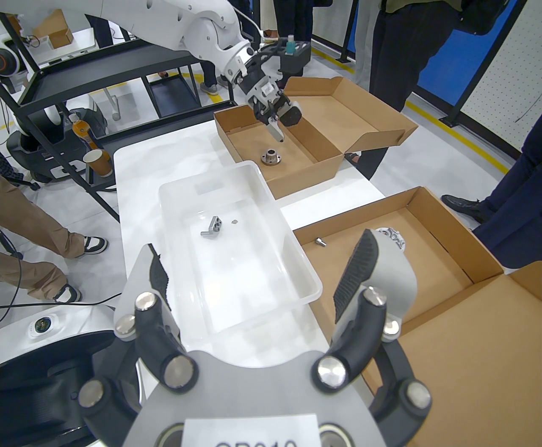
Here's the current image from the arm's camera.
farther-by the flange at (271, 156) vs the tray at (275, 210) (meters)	0.170
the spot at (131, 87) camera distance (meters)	2.081
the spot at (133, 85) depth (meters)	2.111
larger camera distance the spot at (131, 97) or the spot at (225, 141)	spot at (131, 97)
